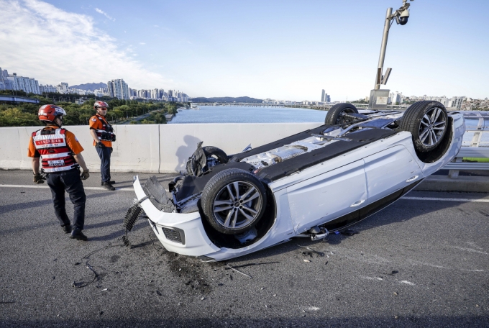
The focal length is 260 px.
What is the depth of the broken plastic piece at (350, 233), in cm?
348.8
